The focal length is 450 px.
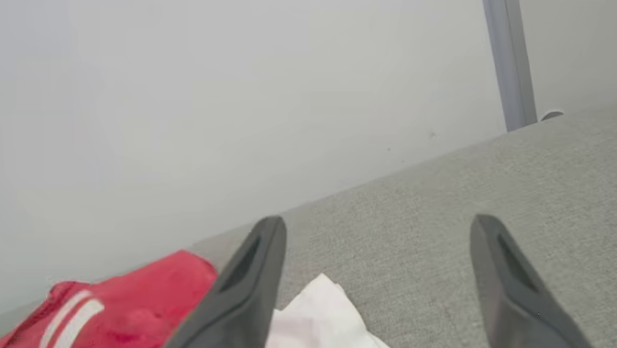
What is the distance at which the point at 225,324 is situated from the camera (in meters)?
0.09

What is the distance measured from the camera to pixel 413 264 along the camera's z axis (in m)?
0.29

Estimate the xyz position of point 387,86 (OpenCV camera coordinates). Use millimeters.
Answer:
(96, -107, 547)

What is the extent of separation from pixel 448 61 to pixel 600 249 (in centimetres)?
34.8

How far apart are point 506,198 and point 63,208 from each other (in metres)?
0.52

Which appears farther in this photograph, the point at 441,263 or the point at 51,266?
the point at 51,266

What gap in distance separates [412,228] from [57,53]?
42.5 centimetres

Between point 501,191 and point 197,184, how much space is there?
383 mm

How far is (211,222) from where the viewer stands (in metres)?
0.61

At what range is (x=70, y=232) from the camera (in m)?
0.60

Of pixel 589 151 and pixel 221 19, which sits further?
pixel 221 19

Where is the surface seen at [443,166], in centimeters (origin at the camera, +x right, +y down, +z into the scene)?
(12.0, -0.6, 39.4)

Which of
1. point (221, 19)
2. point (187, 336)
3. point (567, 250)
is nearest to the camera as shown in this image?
point (187, 336)

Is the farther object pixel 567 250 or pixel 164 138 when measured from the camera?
pixel 164 138

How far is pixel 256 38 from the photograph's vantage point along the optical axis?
51.5 centimetres

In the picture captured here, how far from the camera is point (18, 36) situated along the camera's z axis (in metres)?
0.50

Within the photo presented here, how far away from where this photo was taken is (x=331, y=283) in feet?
0.93

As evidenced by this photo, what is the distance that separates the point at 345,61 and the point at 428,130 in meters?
0.14

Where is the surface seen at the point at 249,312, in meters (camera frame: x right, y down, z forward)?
(-0.011, 0.026, 0.090)

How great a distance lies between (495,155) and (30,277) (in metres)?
0.59

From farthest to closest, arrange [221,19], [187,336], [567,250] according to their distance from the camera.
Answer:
[221,19] > [567,250] > [187,336]

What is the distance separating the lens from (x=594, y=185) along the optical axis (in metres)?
0.29

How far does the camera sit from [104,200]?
23.12 inches
